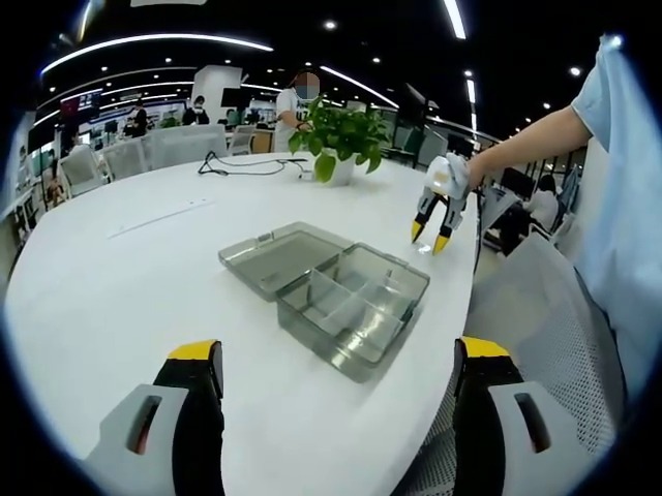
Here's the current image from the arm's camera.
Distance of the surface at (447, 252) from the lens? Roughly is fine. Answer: around 0.45 m
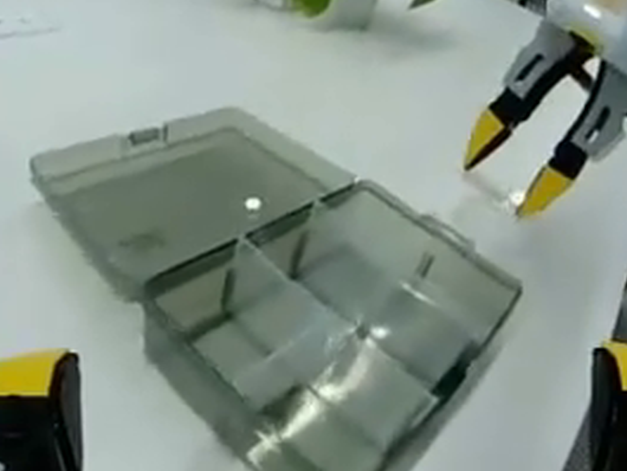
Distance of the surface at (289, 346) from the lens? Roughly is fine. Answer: around 0.25 m
